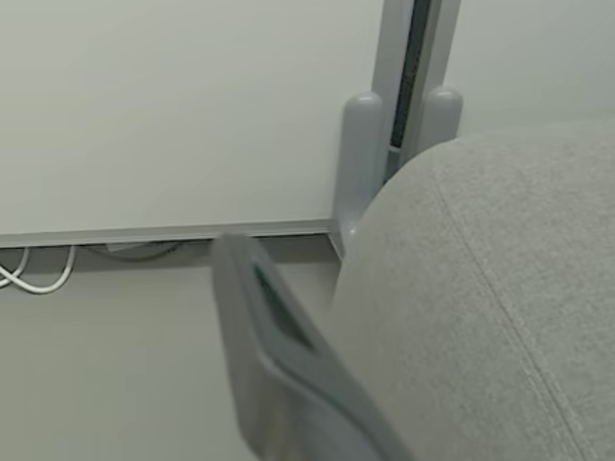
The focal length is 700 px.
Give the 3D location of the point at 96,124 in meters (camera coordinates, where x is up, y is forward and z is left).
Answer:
(0.116, 0.728, 0.224)

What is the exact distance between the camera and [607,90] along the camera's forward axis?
0.838 metres

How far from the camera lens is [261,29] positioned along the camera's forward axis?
0.711m

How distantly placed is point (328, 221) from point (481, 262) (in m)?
0.476

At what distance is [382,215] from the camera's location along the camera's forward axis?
503 mm

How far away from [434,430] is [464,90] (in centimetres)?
50.9

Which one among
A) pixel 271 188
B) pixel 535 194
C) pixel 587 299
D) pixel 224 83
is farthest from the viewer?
pixel 271 188

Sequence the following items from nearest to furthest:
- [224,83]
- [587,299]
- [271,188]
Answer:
[587,299], [224,83], [271,188]

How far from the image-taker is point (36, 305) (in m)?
0.806

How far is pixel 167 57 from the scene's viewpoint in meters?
0.703

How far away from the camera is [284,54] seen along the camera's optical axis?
2.402 feet

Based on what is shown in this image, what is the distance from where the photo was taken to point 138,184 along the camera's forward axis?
0.783 metres

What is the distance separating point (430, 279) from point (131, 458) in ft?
1.252

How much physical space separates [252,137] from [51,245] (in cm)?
27.4

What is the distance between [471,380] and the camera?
361 millimetres

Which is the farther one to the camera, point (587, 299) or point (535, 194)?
point (535, 194)

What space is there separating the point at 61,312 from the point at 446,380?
0.550m

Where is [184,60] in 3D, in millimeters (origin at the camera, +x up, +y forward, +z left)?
(175, 709, 123)

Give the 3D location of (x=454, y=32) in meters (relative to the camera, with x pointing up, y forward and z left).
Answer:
(0.199, 0.764, -0.139)

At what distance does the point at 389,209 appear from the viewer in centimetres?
49.9

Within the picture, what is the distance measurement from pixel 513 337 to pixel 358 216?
0.504m

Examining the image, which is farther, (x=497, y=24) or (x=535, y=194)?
(x=497, y=24)

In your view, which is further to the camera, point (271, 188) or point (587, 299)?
point (271, 188)
